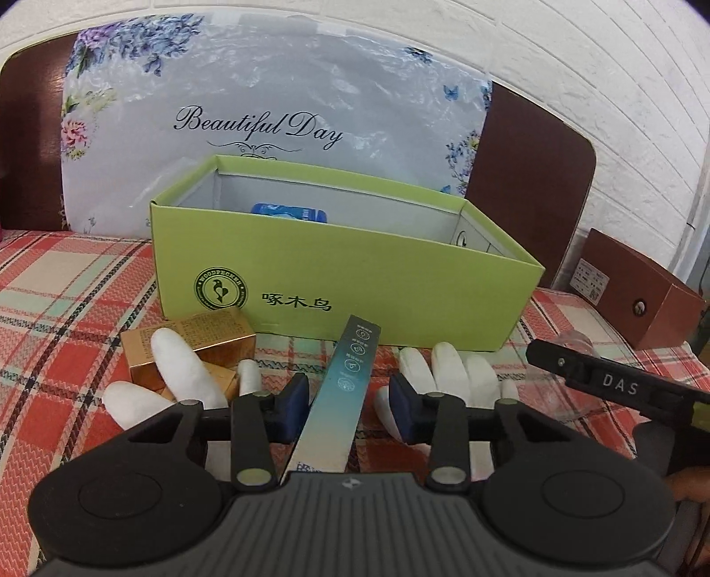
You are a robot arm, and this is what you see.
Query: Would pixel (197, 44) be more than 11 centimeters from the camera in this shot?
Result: yep
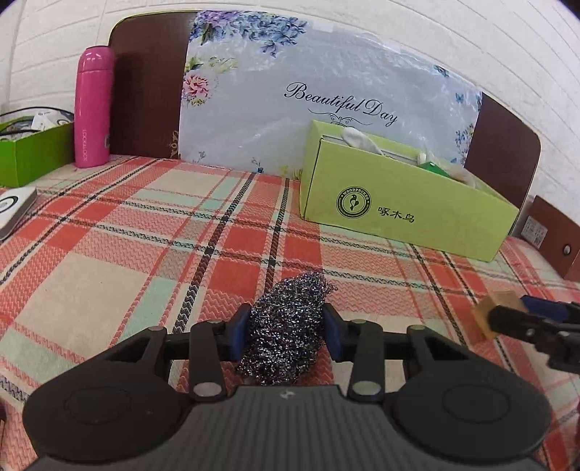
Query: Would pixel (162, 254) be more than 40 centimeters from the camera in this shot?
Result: nope
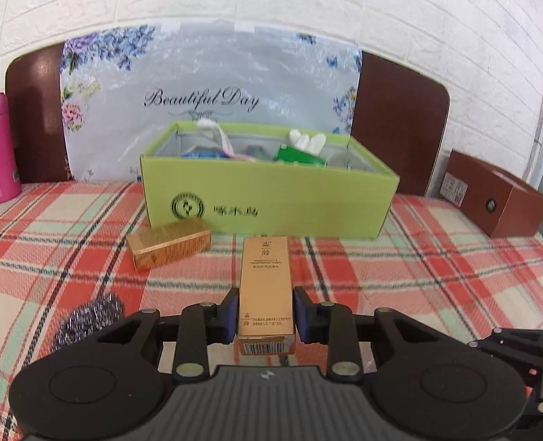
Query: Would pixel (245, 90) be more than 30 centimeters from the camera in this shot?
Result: yep
